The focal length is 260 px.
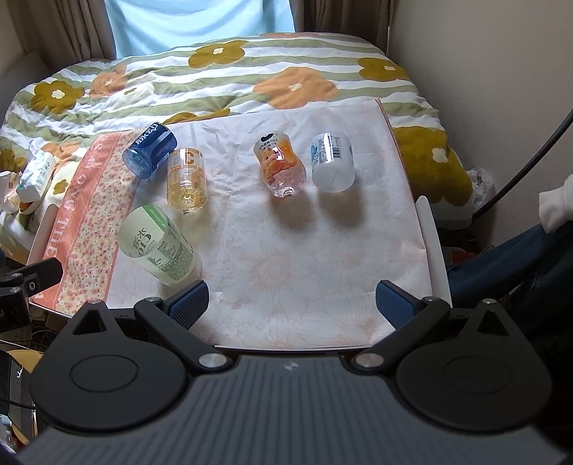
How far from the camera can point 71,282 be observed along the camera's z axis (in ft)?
1.03

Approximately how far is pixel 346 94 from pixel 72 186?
828 millimetres

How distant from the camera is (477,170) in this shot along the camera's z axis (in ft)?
2.42

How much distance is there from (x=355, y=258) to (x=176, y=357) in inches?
11.88

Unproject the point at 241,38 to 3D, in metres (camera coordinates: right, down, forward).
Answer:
(-0.233, -0.880, 1.063)

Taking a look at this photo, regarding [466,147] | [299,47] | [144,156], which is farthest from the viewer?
[299,47]

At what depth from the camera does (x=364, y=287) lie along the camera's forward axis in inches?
12.36

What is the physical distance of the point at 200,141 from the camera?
45.4cm

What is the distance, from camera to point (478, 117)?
27.23 inches

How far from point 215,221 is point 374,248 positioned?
0.726ft

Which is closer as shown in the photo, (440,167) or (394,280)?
(394,280)

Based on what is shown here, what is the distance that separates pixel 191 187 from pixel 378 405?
345 mm

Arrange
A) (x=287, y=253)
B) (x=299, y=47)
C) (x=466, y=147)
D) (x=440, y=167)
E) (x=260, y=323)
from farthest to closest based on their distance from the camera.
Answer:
(x=299, y=47) → (x=466, y=147) → (x=440, y=167) → (x=287, y=253) → (x=260, y=323)

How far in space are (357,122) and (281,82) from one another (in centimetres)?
52.4

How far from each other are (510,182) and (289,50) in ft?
3.21

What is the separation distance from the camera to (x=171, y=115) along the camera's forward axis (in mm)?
805

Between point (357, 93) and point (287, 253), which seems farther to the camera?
point (357, 93)

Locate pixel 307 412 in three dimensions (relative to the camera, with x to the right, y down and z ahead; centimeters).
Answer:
(0.3, 3.7, 4.1)

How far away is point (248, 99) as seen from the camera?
81.4 centimetres

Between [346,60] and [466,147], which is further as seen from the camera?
[346,60]

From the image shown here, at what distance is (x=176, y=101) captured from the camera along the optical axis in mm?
846

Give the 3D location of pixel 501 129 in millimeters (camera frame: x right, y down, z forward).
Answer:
(655, -281, 596)

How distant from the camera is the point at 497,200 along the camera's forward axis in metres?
0.51
